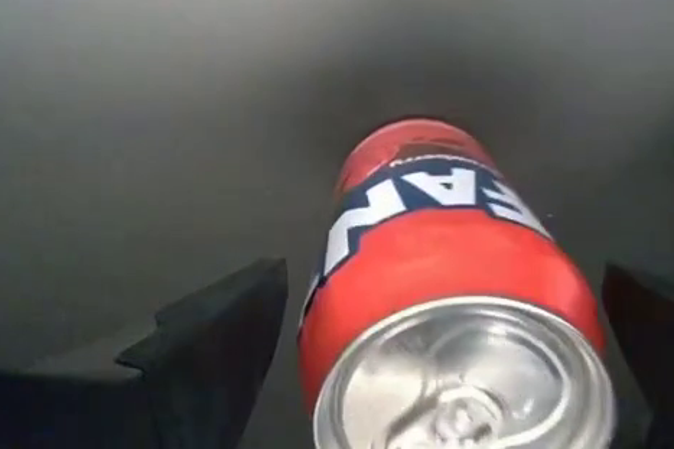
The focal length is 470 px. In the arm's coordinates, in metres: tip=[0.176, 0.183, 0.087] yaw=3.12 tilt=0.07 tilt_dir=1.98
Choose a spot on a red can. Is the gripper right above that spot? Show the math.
Red can: pixel (436, 254)
Spot straight below the gripper: (448, 270)
Offset right in the picture ~ -0.005 m
Offset up in the picture ~ 0.015 m
Picture right, in the arm's axes = (cos(yaw), sin(yaw)) = (cos(3.12), sin(3.12)) = (-1.000, 0.022)
Picture up, in the arm's axes = (-sin(yaw), cos(yaw)) = (-0.022, -1.000)
Move = offset right * picture right + offset up * picture up = -0.005 * (-1.000, 0.022) + 0.015 * (-0.022, -1.000) = (0.005, -0.015) m
Target = tip + move = (0.176, 0.183) + (0.005, -0.015) = (0.181, 0.168) m
Length of the move = sqrt(0.005**2 + (-0.015)**2) = 0.016 m
Lined up (within 0.02 m)? 0.016 < 0.02, so yes
